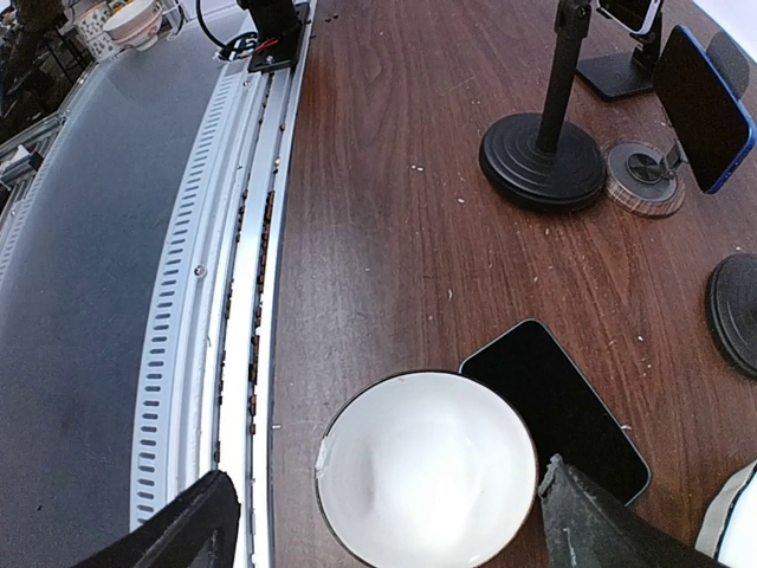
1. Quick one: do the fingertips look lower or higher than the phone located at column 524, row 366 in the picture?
lower
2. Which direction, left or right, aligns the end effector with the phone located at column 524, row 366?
right
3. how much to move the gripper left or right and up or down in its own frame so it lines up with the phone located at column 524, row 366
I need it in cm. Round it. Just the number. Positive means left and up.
-9, -7
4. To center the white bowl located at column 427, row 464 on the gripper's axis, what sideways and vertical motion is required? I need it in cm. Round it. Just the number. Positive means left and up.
-2, -8
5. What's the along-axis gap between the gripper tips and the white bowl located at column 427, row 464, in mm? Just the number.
75
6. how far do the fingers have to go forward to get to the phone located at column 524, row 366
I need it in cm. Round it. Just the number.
15
